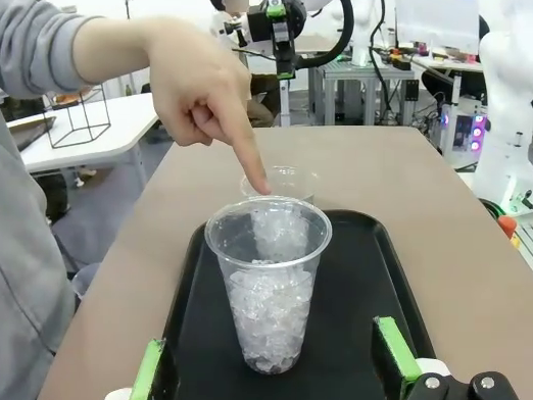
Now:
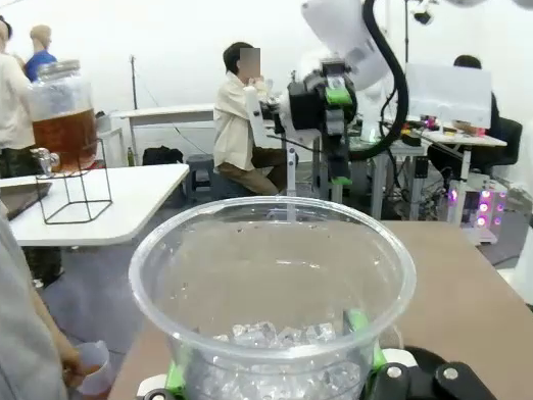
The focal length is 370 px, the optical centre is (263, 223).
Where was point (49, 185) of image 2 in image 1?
[54, 118]
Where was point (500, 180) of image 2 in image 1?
hidden
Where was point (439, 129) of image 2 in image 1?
[428, 54]
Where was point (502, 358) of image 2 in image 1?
[438, 229]
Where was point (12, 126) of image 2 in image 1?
hidden
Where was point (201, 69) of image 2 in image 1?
[195, 5]
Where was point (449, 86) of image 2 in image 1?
[437, 13]
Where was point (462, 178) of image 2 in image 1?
[453, 102]
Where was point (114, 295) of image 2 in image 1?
[121, 223]
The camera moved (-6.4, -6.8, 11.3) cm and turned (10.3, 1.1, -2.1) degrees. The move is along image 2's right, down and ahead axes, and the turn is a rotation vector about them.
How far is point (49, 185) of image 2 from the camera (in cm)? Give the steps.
Same point in image 1: (54, 118)
Lens distortion: too large to triangulate
Depth by eye ≈ 103.4 cm
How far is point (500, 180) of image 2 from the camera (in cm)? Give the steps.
Same point in image 1: hidden, so can't triangulate
Depth by eye ≈ 336.6 cm
